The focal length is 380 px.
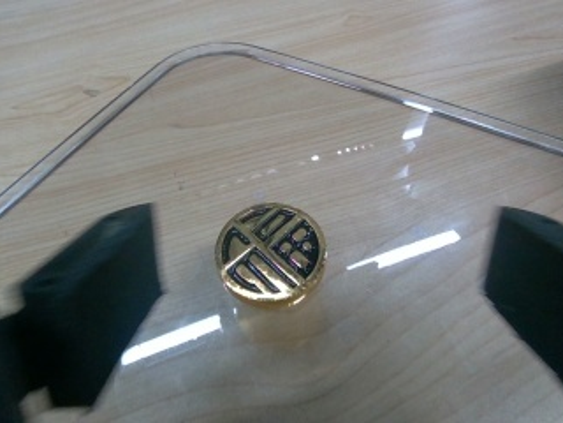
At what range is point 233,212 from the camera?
0.161m

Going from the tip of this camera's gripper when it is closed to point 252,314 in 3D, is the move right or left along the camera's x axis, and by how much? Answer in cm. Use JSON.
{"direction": "left", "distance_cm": 2.1}

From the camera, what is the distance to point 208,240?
0.154 meters

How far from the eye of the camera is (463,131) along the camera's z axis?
184 mm

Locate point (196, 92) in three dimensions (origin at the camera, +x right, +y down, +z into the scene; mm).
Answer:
(-46, -64, 208)

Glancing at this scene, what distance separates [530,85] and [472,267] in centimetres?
12.4

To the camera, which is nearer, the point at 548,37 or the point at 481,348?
the point at 481,348

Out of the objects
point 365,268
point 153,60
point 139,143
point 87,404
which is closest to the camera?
point 87,404

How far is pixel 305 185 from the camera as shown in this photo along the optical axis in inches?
6.62

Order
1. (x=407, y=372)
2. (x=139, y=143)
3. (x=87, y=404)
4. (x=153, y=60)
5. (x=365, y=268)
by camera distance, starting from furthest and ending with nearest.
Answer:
(x=153, y=60)
(x=139, y=143)
(x=365, y=268)
(x=407, y=372)
(x=87, y=404)

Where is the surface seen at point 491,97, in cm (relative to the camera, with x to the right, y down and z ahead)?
(11.0, -6.0, 19.8)

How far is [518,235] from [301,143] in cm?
11.6

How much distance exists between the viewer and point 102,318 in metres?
0.070

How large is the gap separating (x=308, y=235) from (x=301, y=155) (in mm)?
71

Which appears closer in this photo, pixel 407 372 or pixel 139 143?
pixel 407 372

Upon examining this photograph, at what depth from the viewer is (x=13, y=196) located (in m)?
0.171

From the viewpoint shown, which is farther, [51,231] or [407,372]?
[51,231]

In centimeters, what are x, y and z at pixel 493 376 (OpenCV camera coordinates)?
(6.8, 5.3, 12.1)

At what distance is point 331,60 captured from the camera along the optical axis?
0.723 feet

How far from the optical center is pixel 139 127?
19.3cm

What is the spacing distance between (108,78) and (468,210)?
20.2 cm

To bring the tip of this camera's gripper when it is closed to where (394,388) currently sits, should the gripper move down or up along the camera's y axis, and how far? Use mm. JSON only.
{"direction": "down", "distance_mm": 49}

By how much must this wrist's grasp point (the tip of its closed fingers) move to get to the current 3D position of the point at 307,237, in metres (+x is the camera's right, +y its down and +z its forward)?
(-0.003, 0.000, 0.002)

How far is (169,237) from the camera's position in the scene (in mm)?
156

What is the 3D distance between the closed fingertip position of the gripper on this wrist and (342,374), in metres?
0.047

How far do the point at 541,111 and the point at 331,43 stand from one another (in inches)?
4.75

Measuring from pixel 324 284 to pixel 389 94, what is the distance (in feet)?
0.378
